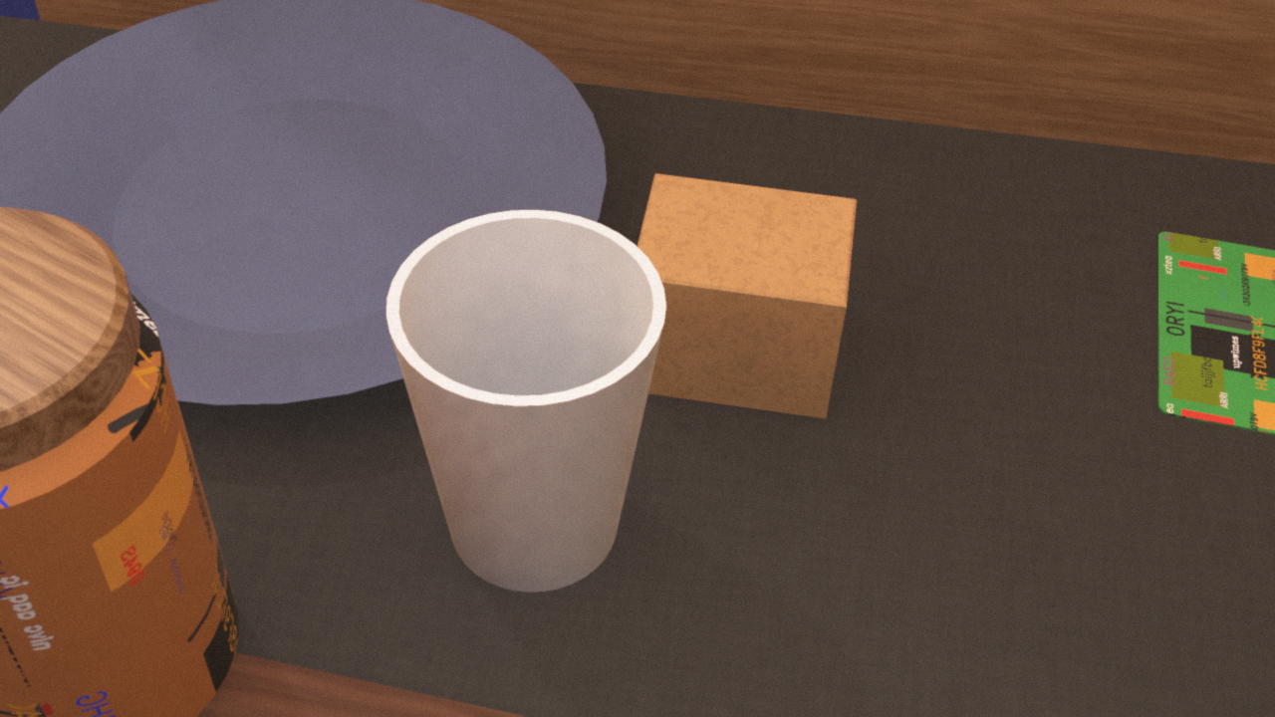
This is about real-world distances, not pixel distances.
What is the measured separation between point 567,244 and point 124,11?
34.7 centimetres

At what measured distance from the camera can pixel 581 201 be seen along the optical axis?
0.489m

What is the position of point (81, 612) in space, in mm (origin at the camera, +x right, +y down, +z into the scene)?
(-118, 54, 317)

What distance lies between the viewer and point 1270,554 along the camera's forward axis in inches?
16.64

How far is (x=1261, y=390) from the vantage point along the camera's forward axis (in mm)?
465

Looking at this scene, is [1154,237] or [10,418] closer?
[10,418]

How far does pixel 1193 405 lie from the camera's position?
46.0 cm

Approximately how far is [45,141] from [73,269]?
9.01 inches

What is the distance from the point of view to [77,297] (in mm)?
298

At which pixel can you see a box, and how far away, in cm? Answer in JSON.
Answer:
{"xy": [748, 292], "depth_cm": 42.0}

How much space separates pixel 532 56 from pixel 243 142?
0.107m

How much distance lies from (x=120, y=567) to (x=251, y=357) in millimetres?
140

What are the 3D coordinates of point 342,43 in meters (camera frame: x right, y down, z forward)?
(-0.110, -0.117, 0.556)

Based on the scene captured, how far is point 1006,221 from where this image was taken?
1.698 feet

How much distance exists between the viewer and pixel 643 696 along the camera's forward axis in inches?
15.17

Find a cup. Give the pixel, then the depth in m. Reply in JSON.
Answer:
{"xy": [521, 339], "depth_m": 0.405}

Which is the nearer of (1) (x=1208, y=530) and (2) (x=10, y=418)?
(2) (x=10, y=418)

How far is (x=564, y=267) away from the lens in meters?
0.388

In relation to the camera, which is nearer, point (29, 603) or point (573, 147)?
point (29, 603)
